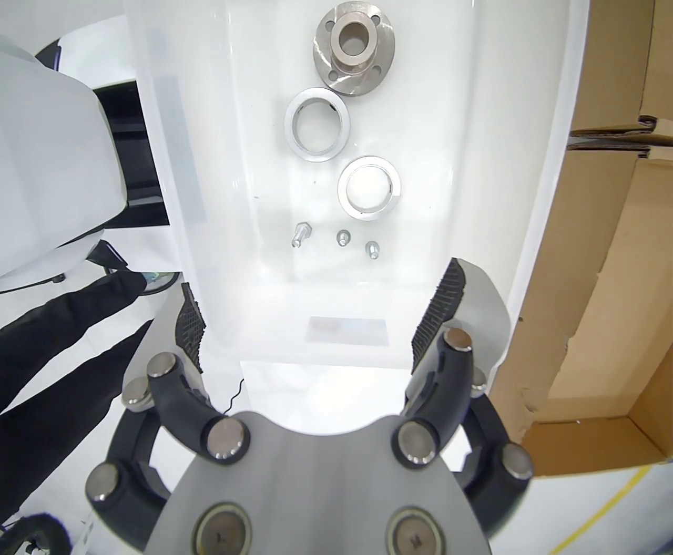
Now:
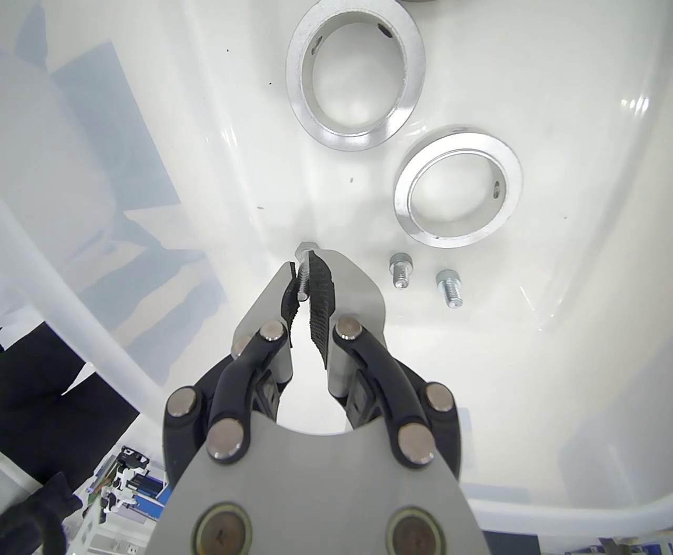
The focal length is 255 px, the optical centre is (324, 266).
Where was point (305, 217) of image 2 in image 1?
[285, 203]
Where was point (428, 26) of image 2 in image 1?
[353, 107]
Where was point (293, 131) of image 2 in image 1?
[283, 151]
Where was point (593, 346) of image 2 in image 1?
hidden
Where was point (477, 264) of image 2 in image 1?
[388, 235]
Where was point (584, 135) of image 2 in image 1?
[429, 161]
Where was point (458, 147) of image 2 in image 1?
[368, 164]
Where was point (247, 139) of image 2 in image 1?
[255, 153]
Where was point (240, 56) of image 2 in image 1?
[258, 110]
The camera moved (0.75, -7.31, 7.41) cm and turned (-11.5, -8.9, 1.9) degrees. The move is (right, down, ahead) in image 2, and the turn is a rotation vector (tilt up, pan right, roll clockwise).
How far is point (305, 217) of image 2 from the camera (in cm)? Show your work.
Match in image 1: (285, 203)
Lens distortion: small
Corrected for the turn = (285, 203) rotated by (11.5, 8.9, -1.9) degrees = (321, 147)
Parallax in y = 147 - 217 = -70 px
Pixels from centre = 147 - 266 = -119 px
Depth = (focal length * move down - pixels from centre * move ahead) / parallax = (255 * (-7.31) - (-119) * 7.41) / (-70) = (-1864.05 - (-881.79)) / (-70) = -982.26 / (-70) = 14.0 cm
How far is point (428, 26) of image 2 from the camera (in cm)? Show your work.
Match in image 1: (353, 107)
Lens distortion: too large to triangulate
Depth by eye: about 8.4 cm
